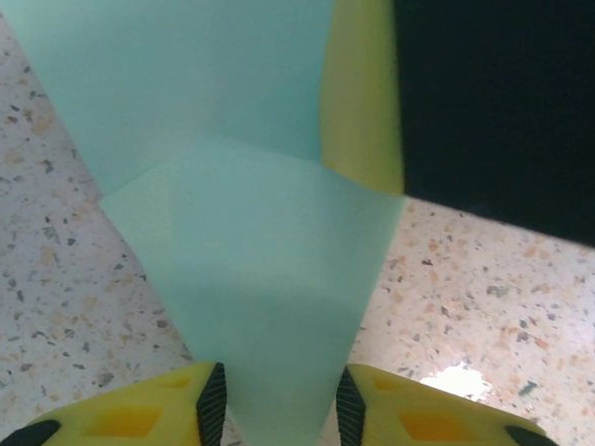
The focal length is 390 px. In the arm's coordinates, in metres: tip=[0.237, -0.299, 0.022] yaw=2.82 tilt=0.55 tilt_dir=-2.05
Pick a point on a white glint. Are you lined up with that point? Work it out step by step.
White glint: pixel (458, 380)
Where the gripper would land: (277, 369)
Gap right in the image ≈ 0.051 m
Gap up in the image ≈ -0.004 m
Image right, in the arm's axes = (cos(yaw), sin(yaw)) = (cos(2.82), sin(2.82)) = (-0.949, 0.316)
Image up, in the arm's axes = (-sin(yaw), cos(yaw)) = (-0.316, -0.949)
Move = gap right × image right + gap up × image up = 0.051 × (-0.949, 0.316) + (-0.004) × (-0.316, -0.949) = (-0.047, 0.020) m
Target = tip + move = (0.237, -0.299) + (-0.047, 0.020) = (0.190, -0.279) m
Length of the move = √((-0.047)² + 0.020²) = 0.051 m
Lined up (within 0.02 m)? 0.051 ≥ 0.02, so no
